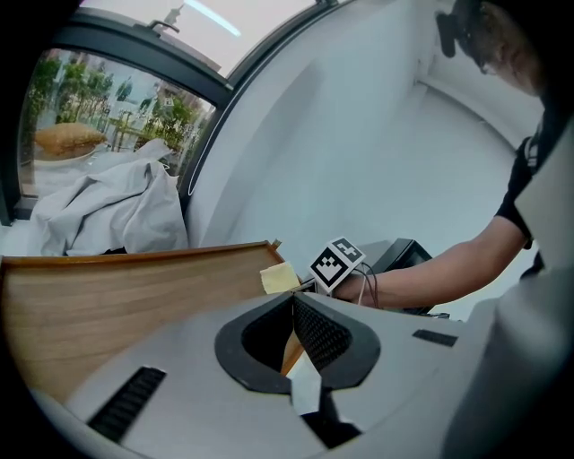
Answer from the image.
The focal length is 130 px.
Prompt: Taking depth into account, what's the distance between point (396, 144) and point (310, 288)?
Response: 130.9 cm.

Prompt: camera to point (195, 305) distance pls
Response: 18.4 cm.

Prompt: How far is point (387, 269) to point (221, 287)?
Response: 89.1 cm.

